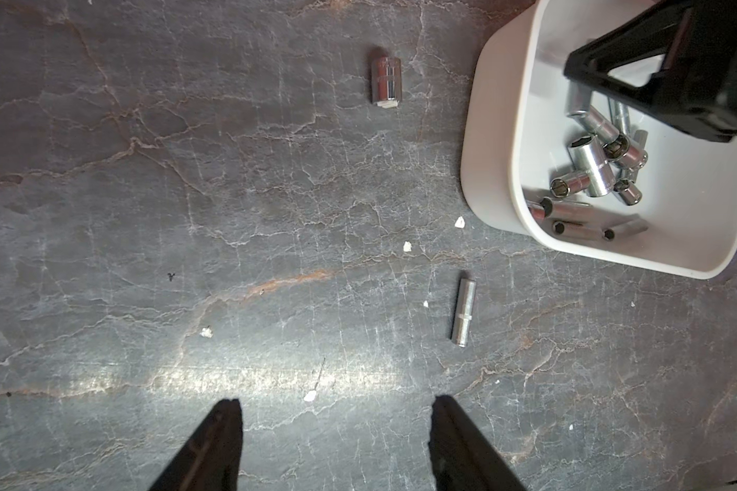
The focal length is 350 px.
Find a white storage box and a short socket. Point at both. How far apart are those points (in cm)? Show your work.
White storage box: at (692, 183), depth ≈ 30.9 cm
Short socket: at (584, 148), depth ≈ 28.5 cm
Gap in the image plane ≈ 11.5 cm
Depth gap = 30.9 - 28.5 = 2.4 cm
Distance = sqrt(gap in the image plane^2 + depth gap^2) = sqrt(11.5^2 + 2.4^2) = 11.7 cm
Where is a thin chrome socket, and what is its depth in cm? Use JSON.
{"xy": [466, 290], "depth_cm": 26.4}
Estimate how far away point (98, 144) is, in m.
0.189
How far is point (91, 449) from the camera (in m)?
0.193
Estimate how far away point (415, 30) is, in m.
0.250
